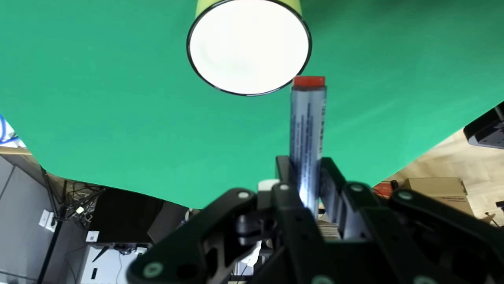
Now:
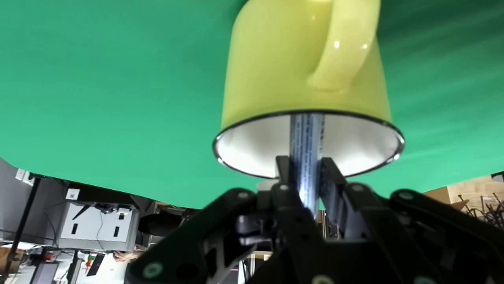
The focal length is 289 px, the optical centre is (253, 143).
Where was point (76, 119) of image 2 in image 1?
[97, 101]
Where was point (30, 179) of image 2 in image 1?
[52, 225]
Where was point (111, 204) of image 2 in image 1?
[129, 244]
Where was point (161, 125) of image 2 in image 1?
[163, 99]
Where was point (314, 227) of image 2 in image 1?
on the gripper
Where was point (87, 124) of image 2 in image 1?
[105, 106]
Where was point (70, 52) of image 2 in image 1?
[93, 30]
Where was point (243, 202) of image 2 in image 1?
on the gripper
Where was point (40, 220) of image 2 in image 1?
[61, 266]
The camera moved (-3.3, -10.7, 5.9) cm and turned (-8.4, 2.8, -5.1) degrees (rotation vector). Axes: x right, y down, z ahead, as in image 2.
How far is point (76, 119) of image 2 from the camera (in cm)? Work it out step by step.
Match in image 1: (97, 101)
Lens distortion: small
Without the rotation = (97, 101) rotated by (8.4, -2.8, 5.1) degrees = (79, 39)
Parallax in y = 39 - 119 = -80 px
Pixels from centre = 39 - 143 = -104 px
Depth = (focal length · move down - pixels from centre · move ahead) / parallax = (289 · (-10.7) - (-104) · 5.9) / (-80) = (-3092.3 - (-613.6)) / (-80) = -2478.7 / (-80) = 31.0 cm
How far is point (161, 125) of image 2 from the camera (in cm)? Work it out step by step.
Match in image 1: (163, 99)
Lens distortion: small
Without the rotation = (163, 99) rotated by (8.4, -2.8, 5.1) degrees = (150, 44)
Parallax in y = 44 - 125 = -81 px
Pixels from centre = 44 - 143 = -99 px
Depth = (focal length · move down - pixels from centre · move ahead) / parallax = (289 · (-10.7) - (-99) · 5.9) / (-81) = (-3092.3 - (-584.1)) / (-81) = -2508.2 / (-81) = 31.0 cm
